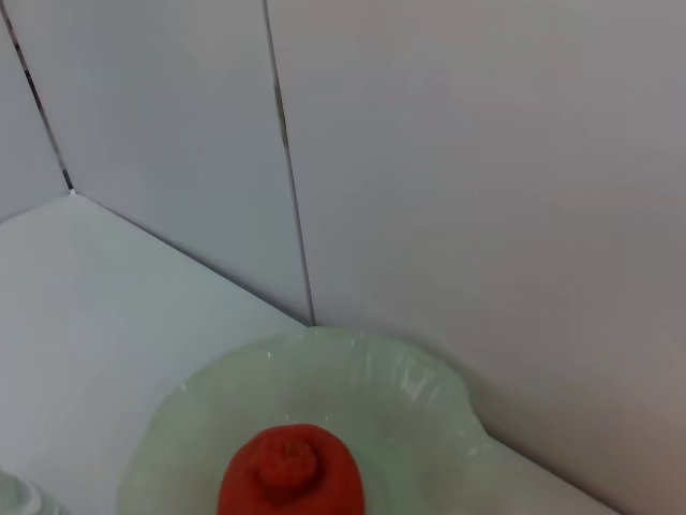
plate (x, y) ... 429,397
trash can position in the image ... Not in view
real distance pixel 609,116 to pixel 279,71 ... 22.5 cm
